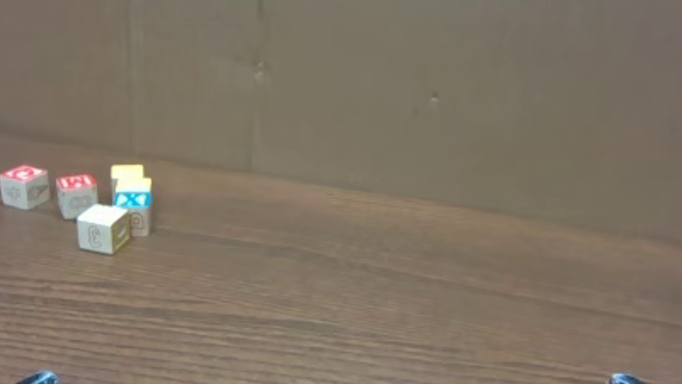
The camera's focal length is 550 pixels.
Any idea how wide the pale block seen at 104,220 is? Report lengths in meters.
The pale block seen at 104,220: about 0.040 meters.
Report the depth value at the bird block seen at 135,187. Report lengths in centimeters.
Its depth is about 50.8 centimeters.
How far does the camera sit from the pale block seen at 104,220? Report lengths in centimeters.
It's roughly 45.1 centimeters from the lens.
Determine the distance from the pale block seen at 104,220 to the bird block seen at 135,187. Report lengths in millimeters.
approx 64 millimeters
